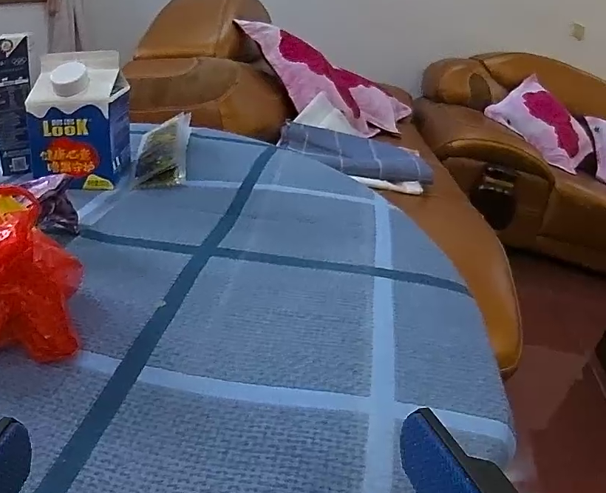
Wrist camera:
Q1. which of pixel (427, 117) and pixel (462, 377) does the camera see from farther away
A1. pixel (427, 117)

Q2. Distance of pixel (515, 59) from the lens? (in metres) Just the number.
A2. 2.11

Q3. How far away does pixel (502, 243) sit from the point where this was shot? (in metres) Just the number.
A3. 1.78

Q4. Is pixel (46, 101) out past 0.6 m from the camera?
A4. no

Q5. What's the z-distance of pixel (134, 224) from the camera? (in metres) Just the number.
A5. 0.29

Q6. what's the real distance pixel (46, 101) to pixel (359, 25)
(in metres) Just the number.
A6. 2.31

